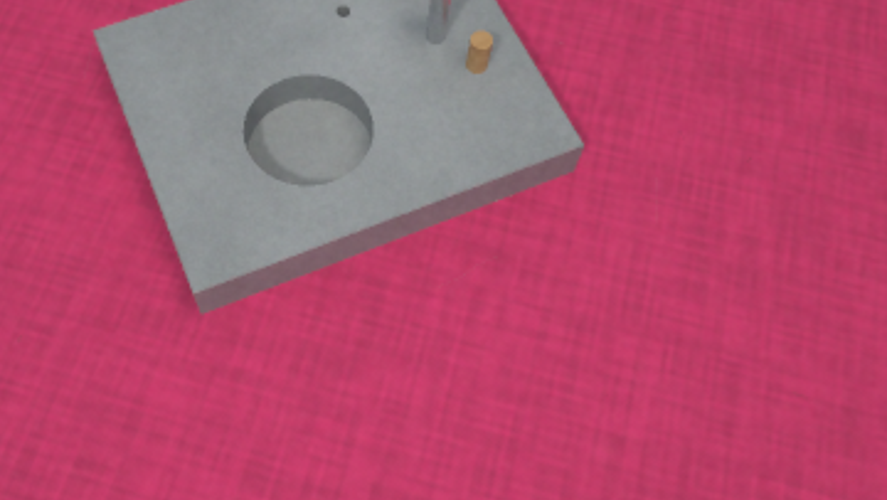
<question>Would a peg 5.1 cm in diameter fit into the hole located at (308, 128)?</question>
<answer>Nope.</answer>
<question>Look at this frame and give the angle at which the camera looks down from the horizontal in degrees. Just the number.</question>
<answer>64</answer>
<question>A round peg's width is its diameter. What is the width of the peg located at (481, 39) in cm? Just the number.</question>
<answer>0.6</answer>
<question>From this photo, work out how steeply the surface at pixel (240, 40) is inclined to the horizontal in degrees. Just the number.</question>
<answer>0</answer>
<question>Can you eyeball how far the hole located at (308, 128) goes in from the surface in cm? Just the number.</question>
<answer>1.2</answer>
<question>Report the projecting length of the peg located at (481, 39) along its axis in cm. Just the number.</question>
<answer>1.1</answer>
